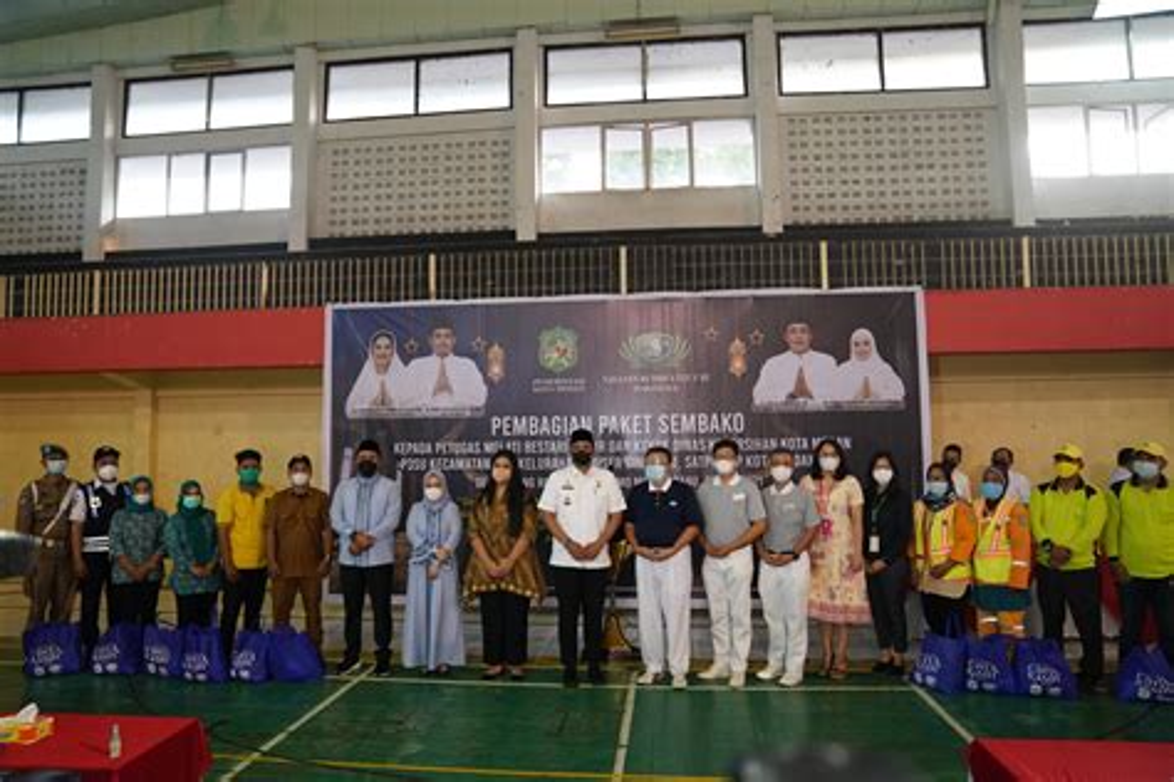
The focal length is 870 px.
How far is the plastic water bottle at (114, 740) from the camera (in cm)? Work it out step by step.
Endpoints: (115, 721), (115, 759)
Real span: about 11.6 cm
Span in the image = 759 - 721 = 38 px
Distance = focal length * real span / span in the image = 870 * 11.6 / 38 = 265.6 cm
